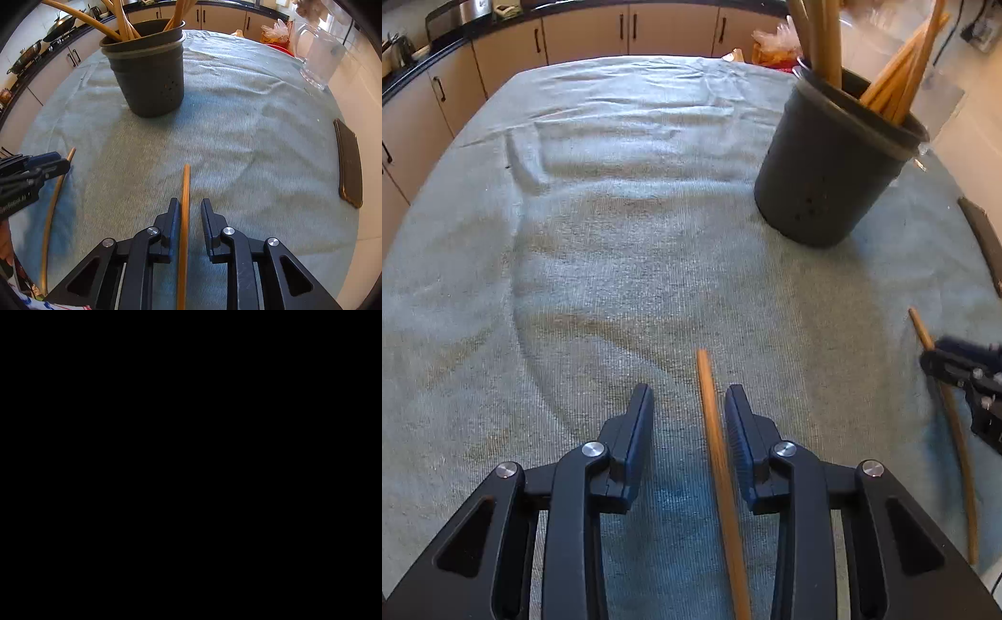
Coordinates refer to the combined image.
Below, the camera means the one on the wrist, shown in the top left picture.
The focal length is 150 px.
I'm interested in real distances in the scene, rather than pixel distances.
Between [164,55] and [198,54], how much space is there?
0.185 metres

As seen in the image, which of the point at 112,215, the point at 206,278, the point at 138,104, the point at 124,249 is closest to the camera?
the point at 124,249

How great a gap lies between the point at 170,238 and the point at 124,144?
12.0 cm

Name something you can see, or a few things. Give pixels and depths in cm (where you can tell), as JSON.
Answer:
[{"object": "dark flat slab", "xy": [350, 164]}, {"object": "wok", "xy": [59, 24]}, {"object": "dark grey holder", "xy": [150, 79], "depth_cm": 11.4}, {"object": "clear glass jar", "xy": [320, 55]}]

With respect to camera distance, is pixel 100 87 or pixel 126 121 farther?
pixel 100 87

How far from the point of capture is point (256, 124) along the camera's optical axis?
158mm

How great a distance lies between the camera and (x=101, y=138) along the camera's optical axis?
0.157m

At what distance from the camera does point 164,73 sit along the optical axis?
4.53 inches

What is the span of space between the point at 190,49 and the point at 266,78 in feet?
0.539

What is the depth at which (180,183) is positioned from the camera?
135 millimetres

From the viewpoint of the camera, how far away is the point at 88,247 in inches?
4.31

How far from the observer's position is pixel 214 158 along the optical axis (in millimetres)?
144

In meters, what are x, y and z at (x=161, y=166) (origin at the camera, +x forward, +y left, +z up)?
(0.142, 0.027, -0.001)

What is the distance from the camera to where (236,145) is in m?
0.148

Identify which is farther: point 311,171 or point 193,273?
point 311,171

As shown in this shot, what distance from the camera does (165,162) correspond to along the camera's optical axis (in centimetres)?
14.3

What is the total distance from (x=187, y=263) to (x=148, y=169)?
9.7cm

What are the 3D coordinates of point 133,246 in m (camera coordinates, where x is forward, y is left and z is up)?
(0.062, 0.027, -0.041)
